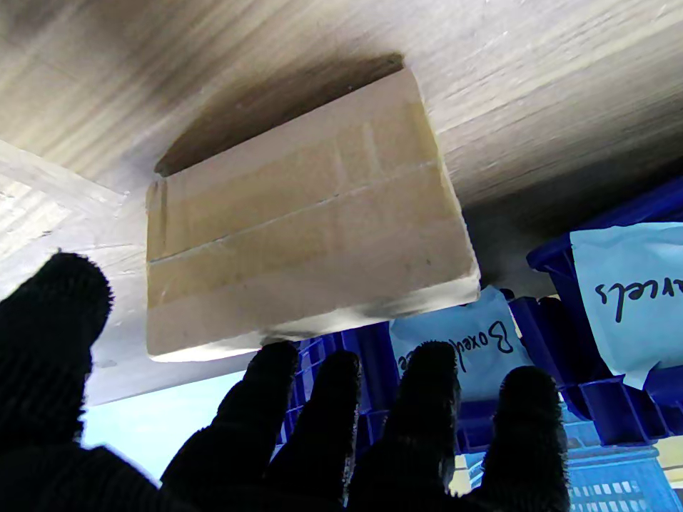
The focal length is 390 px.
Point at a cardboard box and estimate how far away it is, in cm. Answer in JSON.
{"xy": [310, 243], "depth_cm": 12.3}
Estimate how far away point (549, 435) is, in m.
0.110
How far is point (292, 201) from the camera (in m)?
0.129
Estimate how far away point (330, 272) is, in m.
0.117
